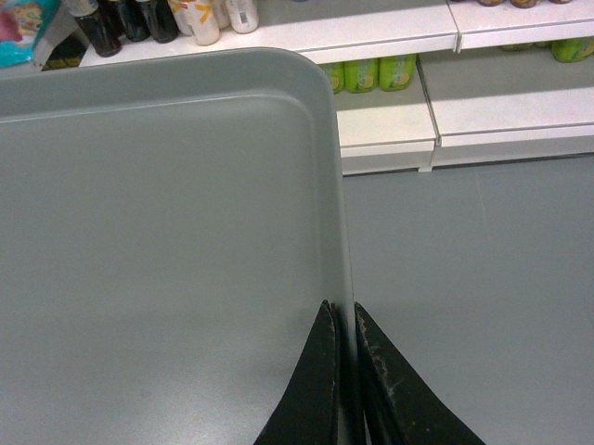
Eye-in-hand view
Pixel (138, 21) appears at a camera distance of 89.3 centimetres.
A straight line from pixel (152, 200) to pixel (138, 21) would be 97.4 centimetres long.
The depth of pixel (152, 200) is 12.9 centimetres.
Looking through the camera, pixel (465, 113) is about 101.4 centimetres away.
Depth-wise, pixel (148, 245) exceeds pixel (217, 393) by 2.4 centimetres.
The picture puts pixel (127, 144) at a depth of 14.3 centimetres.
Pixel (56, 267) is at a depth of 12.7 centimetres.
